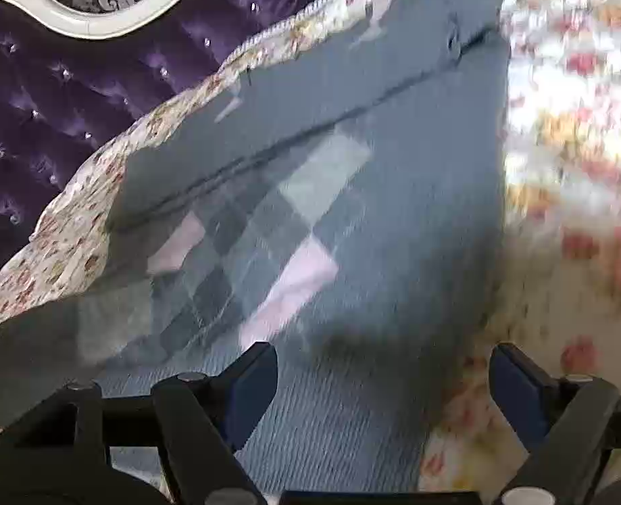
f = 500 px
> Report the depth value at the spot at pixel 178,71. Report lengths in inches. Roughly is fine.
That's 30 in.
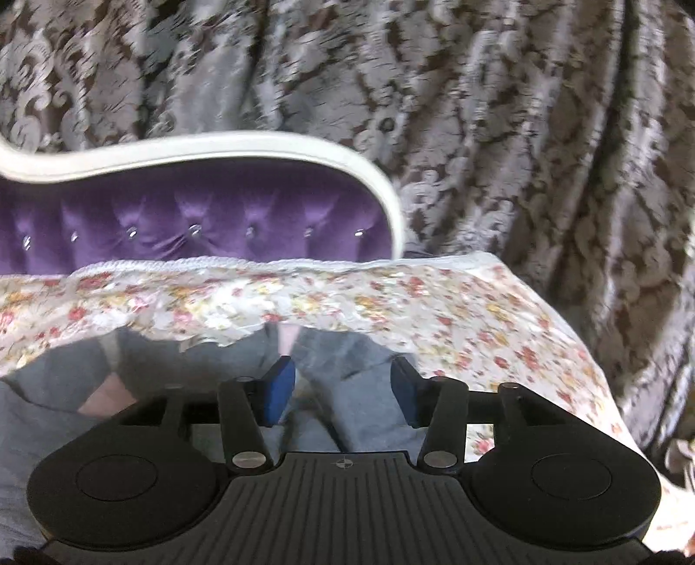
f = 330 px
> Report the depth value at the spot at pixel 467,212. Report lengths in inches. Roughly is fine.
That's 27 in.
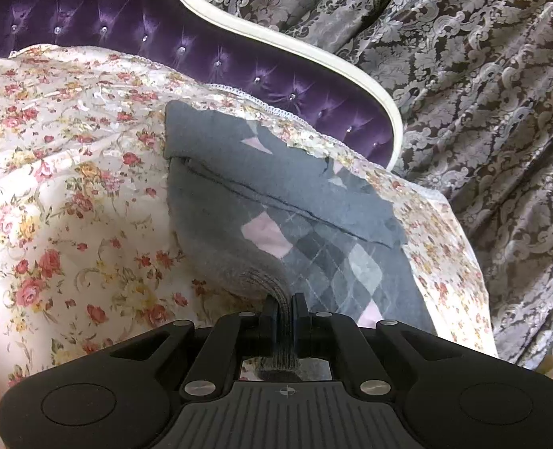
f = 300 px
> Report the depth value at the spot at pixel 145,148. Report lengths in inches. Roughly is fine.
That's 13 in.
